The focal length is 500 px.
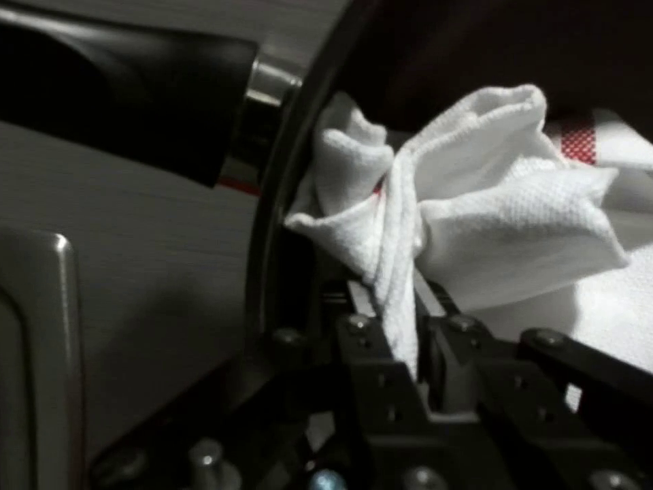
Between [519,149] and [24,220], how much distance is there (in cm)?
18.3

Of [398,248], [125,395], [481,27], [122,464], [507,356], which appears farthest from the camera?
[125,395]

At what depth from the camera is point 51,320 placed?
20.8cm

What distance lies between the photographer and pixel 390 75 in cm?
17.7

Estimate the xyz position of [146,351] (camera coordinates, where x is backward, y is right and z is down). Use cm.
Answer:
(-22.0, -8.2, 4.8)

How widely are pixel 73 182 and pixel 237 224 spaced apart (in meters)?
0.065

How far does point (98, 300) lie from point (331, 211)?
118 millimetres

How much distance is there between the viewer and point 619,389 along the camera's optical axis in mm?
109

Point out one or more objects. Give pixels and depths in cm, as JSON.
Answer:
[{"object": "frying pan", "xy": [266, 252], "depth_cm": 14.8}]

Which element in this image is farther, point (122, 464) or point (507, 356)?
point (507, 356)

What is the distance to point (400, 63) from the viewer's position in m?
0.176

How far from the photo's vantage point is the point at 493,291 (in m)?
0.174

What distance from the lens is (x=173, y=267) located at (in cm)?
20.4

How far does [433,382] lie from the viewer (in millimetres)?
139

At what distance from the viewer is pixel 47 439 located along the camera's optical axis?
235 millimetres

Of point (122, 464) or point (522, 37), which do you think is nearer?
point (122, 464)

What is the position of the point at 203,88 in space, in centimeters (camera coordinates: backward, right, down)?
(-12.5, -3.1, -4.0)
